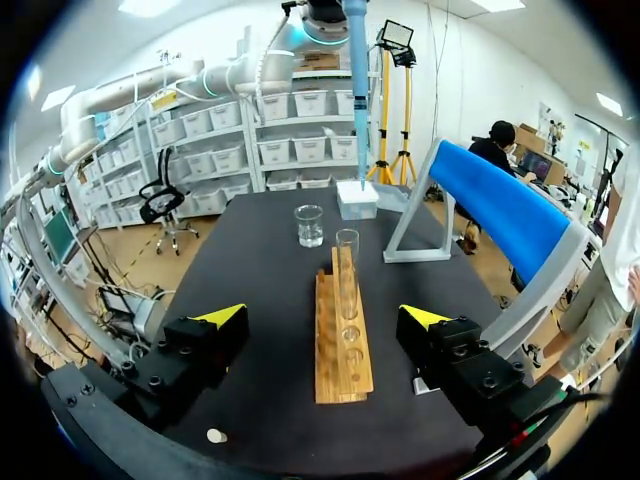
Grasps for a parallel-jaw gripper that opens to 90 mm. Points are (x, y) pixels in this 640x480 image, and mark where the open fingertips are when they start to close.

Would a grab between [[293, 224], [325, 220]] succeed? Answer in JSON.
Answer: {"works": true}

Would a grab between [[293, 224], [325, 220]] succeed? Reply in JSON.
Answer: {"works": true}

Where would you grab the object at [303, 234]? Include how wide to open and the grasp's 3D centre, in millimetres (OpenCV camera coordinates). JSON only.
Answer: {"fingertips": [[292, 224], [327, 221]], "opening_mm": 82, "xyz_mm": [-33, -24, 488]}

